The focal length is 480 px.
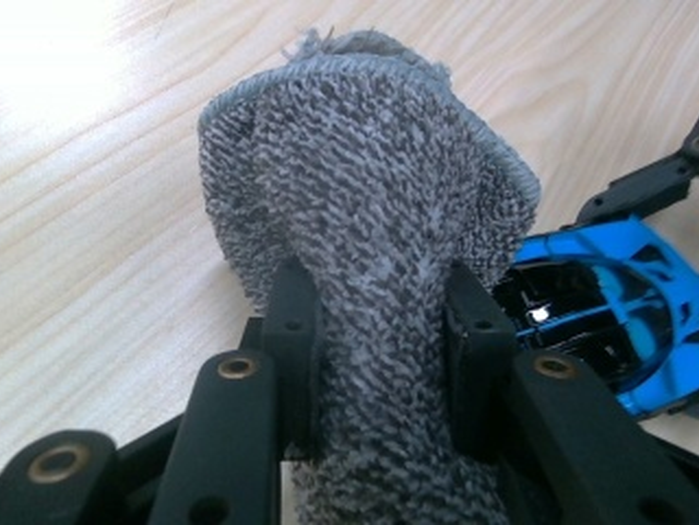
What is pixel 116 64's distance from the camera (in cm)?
19.3

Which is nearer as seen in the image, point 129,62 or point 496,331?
point 496,331

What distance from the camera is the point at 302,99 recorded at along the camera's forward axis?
85mm

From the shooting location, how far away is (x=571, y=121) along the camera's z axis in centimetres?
23.2

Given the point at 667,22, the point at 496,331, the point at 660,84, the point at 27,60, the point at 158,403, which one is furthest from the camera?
the point at 667,22

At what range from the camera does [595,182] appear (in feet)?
0.711

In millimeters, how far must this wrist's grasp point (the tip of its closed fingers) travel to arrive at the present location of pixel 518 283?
65

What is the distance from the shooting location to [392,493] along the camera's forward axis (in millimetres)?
73

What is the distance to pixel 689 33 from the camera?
0.284 meters

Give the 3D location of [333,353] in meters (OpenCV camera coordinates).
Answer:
(-0.003, 0.015, 0.079)

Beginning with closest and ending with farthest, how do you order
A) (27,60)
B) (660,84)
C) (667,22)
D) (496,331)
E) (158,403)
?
(496,331) < (158,403) < (27,60) < (660,84) < (667,22)

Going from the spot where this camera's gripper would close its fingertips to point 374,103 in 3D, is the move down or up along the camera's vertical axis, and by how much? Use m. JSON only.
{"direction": "up", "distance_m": 0.035}

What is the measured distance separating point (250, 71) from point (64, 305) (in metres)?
0.124

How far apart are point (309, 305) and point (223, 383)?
2.0 cm

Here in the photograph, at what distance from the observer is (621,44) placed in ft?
0.877

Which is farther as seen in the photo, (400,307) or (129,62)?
(129,62)

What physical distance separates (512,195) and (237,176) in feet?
0.189

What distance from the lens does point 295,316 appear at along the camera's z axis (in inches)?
2.99

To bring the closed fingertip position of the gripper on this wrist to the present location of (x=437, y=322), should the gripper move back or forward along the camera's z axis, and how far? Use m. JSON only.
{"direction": "back", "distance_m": 0.033}

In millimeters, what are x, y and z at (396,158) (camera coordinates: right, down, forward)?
(8, -18, 81)

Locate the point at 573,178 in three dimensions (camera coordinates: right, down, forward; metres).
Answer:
(0.099, -0.037, 0.215)

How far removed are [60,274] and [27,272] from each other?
1.0 cm

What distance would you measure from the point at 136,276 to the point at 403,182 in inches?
4.39

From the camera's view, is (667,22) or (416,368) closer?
(416,368)

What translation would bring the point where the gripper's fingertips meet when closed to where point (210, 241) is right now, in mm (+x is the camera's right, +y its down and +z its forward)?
(-53, -15, 53)

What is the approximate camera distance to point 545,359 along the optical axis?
0.073 metres

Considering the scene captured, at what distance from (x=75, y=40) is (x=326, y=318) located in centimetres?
19.1
